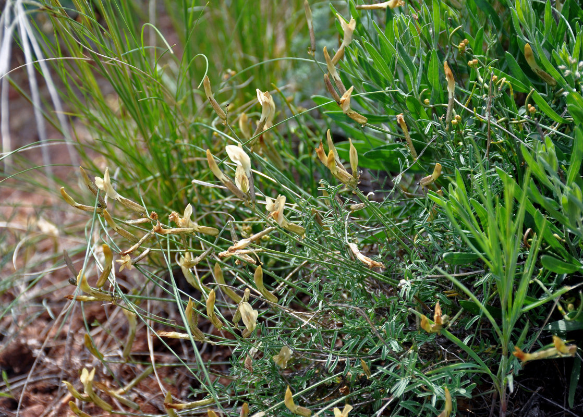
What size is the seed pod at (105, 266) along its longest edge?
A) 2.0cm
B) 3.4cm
A
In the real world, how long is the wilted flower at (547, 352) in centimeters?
2.5cm
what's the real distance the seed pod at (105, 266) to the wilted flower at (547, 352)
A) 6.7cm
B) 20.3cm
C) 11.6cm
B
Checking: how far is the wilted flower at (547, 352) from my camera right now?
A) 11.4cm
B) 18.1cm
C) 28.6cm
C
